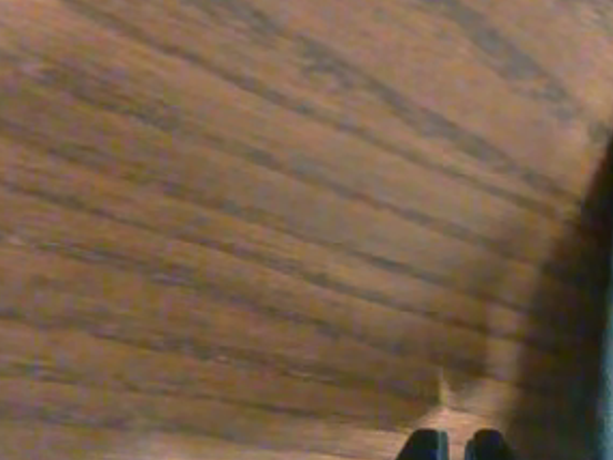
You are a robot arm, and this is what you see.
distance camera to the surface at [222, 357] (mm) ... 90
depth of the surface at [26, 59] (mm) ... 73
the surface at [26, 59] / the surface at [476, 456] distance (mm) ... 64
d(the surface at [20, 364], the surface at [452, 280]) (mm) ... 54
measured distance the surface at [222, 357] to the surface at [424, 140] (mm) ... 37
